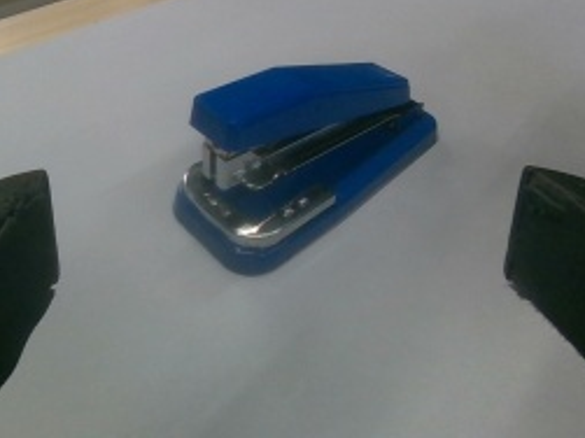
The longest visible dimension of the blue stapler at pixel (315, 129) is 114 mm.
